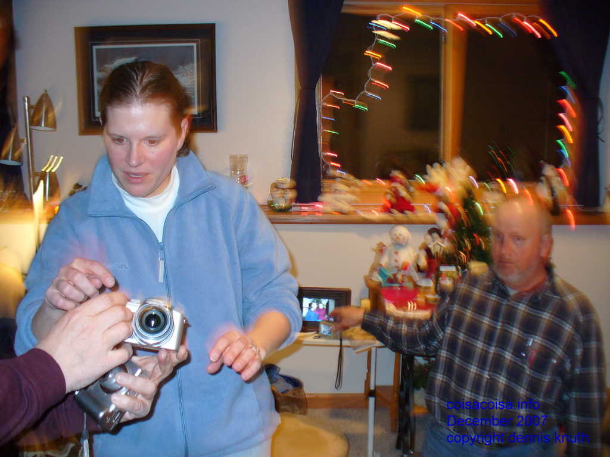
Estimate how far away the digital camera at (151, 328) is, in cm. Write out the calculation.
Opposite edges: (131, 324), (186, 324)
Physical size: about 8.2 cm
Apparent size = 186 - 131 = 55 px
Focal length: about 650 px
Depth = focal length * physical size / apparent size = 650 * 8.2 / 55 = 96.9 cm
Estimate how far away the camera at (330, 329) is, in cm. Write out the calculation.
Opposite edges: (318, 332), (341, 333)
Physical size: about 8.5 cm
Apparent size = sqrt((341 - 318)^2 + (333 - 332)^2) = 23 px
Depth = focal length * physical size / apparent size = 650 * 8.5 / 23 = 240.2 cm
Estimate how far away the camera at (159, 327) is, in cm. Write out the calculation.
Opposite edges: (131, 324), (186, 324)
Physical size: about 8.2 cm
Apparent size = 186 - 131 = 55 px
Depth = focal length * physical size / apparent size = 650 * 8.2 / 55 = 96.9 cm
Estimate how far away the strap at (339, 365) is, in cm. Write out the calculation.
Opposite edges: (342, 335), (336, 390)
Physical size: about 20.4 cm
Apparent size = sqrt((342 - 336)^2 + (390 - 335)^2) = 55 px
Depth = focal length * physical size / apparent size = 650 * 20.4 / 55 = 241.1 cm
